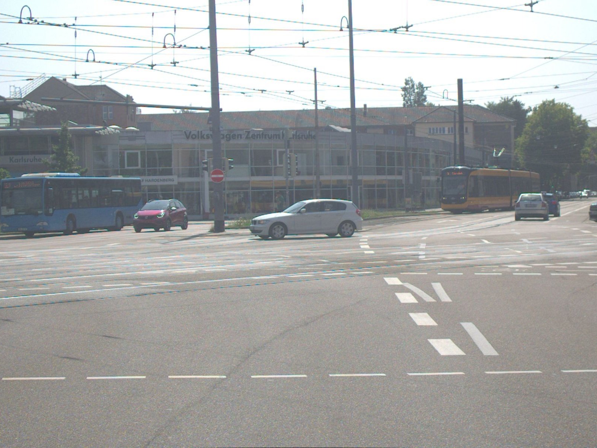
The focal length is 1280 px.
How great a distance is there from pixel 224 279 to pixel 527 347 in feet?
34.2

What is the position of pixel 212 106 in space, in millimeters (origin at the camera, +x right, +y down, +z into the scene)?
(-3727, -5089, 55597)

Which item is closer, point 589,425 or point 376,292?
point 589,425

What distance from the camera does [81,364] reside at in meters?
12.0

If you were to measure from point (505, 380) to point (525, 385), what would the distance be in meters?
0.39

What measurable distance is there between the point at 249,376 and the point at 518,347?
372 cm

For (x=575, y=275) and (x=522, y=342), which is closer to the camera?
(x=522, y=342)

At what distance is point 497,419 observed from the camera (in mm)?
9076

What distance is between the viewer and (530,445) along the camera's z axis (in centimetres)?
807

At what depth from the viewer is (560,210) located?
75.9 metres

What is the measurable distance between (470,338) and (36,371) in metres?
5.14

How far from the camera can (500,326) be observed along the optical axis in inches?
613

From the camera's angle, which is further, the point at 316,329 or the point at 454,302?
the point at 454,302

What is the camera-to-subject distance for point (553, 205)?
67.7 meters

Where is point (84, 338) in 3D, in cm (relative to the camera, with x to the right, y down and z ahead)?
(-238, 126, 1421)

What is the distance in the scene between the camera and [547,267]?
83.5 feet

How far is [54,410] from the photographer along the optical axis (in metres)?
9.46

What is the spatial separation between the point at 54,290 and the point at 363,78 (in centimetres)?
5718

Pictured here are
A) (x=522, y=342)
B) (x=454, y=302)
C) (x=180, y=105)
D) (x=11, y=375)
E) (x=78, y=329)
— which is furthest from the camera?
(x=180, y=105)

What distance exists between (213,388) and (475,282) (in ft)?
39.4

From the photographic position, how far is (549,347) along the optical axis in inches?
532

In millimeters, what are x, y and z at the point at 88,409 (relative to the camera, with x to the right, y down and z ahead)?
(-1533, 1349, 9353)

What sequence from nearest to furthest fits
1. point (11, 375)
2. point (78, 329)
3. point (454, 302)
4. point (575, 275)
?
point (11, 375) → point (78, 329) → point (454, 302) → point (575, 275)
